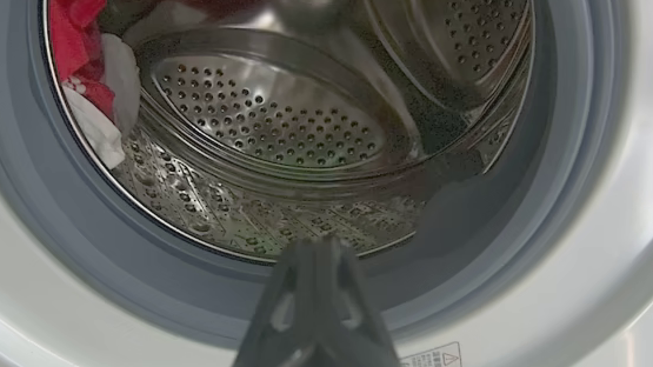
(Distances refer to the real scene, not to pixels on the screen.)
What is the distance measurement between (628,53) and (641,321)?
6.48 inches

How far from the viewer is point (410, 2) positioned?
653mm

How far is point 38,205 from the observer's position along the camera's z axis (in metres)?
0.342

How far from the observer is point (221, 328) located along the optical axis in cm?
38.2

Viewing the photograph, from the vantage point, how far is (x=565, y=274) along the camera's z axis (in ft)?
1.149

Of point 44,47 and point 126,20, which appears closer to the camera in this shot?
point 44,47

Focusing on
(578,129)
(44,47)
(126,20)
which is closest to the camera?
(578,129)

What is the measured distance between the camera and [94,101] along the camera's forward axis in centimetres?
47.8

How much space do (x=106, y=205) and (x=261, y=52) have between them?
34.0cm

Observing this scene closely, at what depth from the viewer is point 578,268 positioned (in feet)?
1.141

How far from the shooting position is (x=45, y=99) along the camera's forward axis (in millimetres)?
381

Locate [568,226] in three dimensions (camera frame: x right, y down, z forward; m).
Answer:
(0.141, 0.025, 0.336)

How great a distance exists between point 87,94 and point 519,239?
0.346m

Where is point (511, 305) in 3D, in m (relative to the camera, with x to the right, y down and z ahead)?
(0.117, 0.078, 0.364)

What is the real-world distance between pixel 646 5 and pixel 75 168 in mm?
351

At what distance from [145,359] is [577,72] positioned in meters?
0.330

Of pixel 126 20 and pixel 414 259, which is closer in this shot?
pixel 414 259

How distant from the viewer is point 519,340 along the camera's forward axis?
375 millimetres

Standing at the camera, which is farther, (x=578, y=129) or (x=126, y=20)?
(x=126, y=20)

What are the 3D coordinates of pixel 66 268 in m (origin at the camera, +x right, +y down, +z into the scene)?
(-0.167, 0.055, 0.369)

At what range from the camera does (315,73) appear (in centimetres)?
69.8

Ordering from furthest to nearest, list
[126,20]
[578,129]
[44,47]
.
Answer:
[126,20] > [44,47] > [578,129]

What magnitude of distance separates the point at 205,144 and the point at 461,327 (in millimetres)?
447
